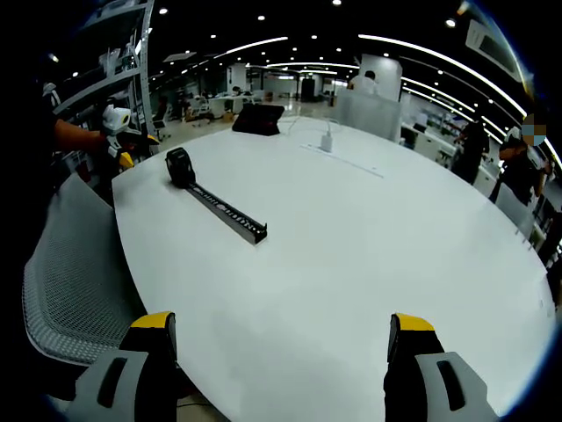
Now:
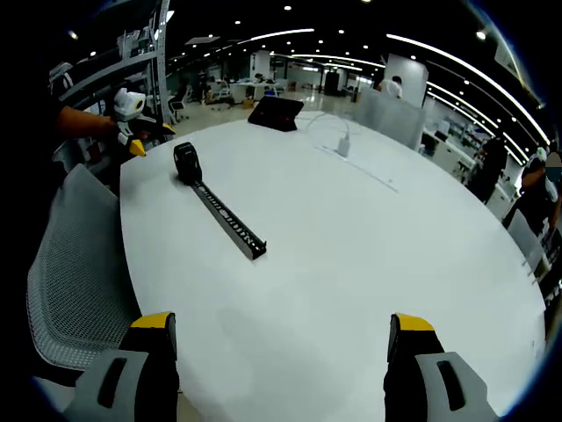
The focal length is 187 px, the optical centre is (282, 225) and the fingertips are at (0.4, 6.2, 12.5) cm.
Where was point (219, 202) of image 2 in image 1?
[215, 198]
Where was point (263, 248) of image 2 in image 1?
[264, 232]
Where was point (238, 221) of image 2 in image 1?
[236, 212]
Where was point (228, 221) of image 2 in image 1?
[227, 212]
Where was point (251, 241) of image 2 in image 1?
[252, 226]
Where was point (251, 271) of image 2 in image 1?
[253, 256]
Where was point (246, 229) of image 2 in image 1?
[245, 217]
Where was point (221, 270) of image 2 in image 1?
[224, 257]
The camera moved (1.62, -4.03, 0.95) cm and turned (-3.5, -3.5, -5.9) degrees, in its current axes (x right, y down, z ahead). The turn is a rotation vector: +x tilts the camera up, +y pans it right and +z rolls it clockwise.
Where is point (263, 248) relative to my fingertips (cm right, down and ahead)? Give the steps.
In image 1: (264, 232)
Lens distortion: small
Without the rotation = (264, 232) rotated by (3.5, 3.5, 5.9) degrees = (275, 219)
Parallax in y = 219 - 248 = -29 px
Pixels from centre = 219 - 225 = -6 px
Depth = (focal length * move down - pixels from centre * move ahead) / parallax = (187 * (-4.03) - (-6) * 0.95) / (-29) = (-753.61 - (-5.7)) / (-29) = -747.91 / (-29) = 25.8 cm
Right of the camera = (x - centre x) * depth / focal length = (263 - 282) * 25.8 / 187 = -2.6 cm
Down from the camera = (y - centre y) * depth / focal length = (248 - 225) * 25.8 / 187 = 3.2 cm
From the fingertips = (right, down, depth) - fingertips = (-2.6, 3.2, 25.8) - (0.4, 6.2, 12.5) = (-3.0, -3.0, 13.3) cm
Between the fingers? no
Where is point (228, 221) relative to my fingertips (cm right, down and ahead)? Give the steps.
In image 1: (227, 212)
Lens distortion: small
Without the rotation = (227, 212) rotated by (3.5, 3.5, 5.9) degrees = (241, 196)
Parallax in y = 196 - 221 = -25 px
Pixels from centre = 196 - 225 = -29 px
Depth = (focal length * move down - pixels from centre * move ahead) / parallax = (187 * (-4.03) - (-29) * 0.95) / (-25) = (-753.61 - (-27.55)) / (-25) = -726.06 / (-25) = 29.0 cm
Right of the camera ~ -8.6 cm
Down from the camera ~ -0.6 cm
From the fingertips = (right, down, depth) - fingertips = (-8.6, -0.6, 29.0) - (0.4, 6.2, 12.5) = (-9.0, -6.8, 16.5) cm
Between the fingers? no
